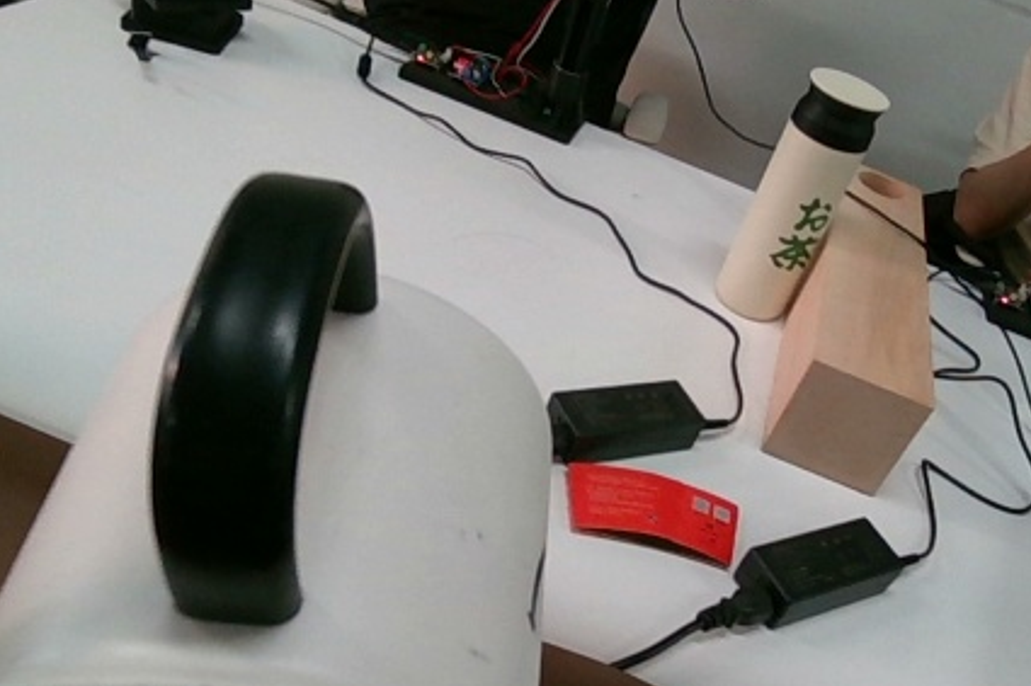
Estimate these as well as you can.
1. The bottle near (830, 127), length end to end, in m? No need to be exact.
0.22
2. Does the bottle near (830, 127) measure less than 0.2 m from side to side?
yes
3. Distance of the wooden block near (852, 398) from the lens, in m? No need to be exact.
0.66
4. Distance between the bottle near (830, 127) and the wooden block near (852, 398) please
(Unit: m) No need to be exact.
0.23
